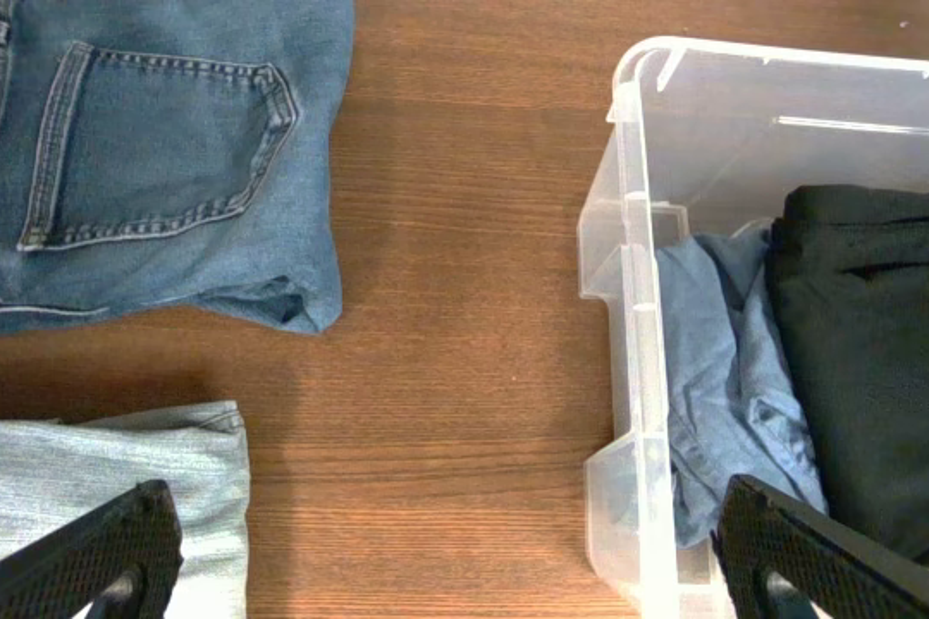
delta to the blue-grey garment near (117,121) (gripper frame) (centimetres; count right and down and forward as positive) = (-20.9, -2.6, 28.6)
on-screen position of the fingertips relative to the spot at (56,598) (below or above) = above
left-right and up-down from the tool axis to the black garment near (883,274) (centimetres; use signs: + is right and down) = (24.5, 4.9)
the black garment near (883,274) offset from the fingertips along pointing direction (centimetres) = 22.4
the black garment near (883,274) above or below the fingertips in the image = above
